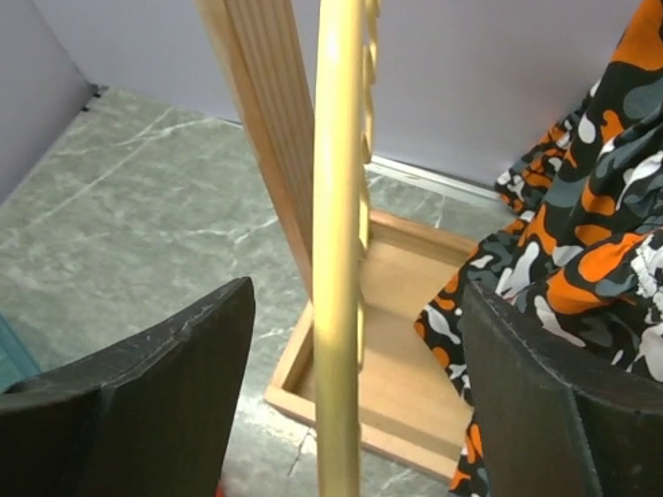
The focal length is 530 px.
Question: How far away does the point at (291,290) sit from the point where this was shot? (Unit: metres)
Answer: approximately 0.627m

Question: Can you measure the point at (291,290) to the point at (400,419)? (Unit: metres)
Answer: approximately 0.191m

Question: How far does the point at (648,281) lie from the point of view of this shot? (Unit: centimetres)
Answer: approximately 19.1cm

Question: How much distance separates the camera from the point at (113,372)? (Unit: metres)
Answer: approximately 0.084m

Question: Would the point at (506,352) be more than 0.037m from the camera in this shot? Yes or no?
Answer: yes

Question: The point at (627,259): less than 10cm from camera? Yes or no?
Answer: no

